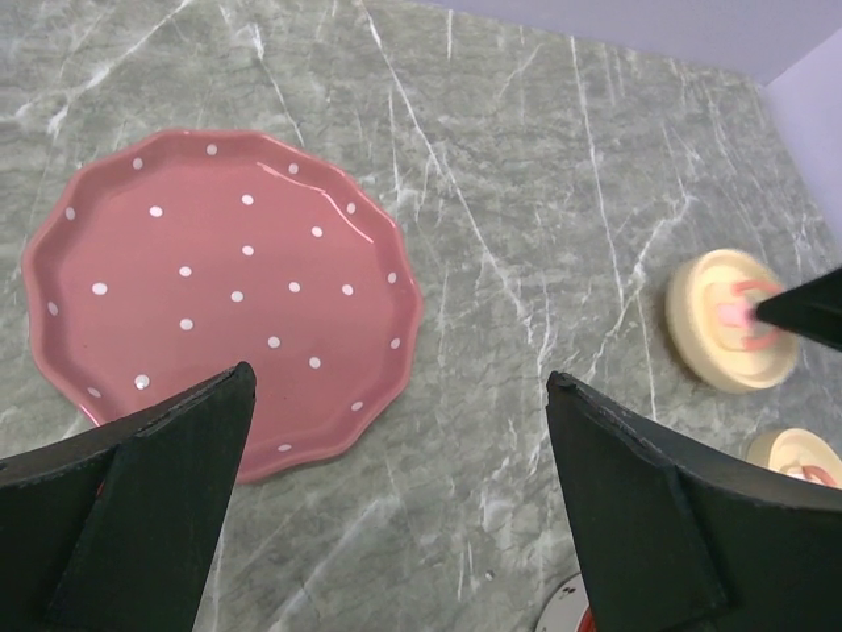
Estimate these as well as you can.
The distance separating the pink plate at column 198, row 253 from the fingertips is 180 millimeters.
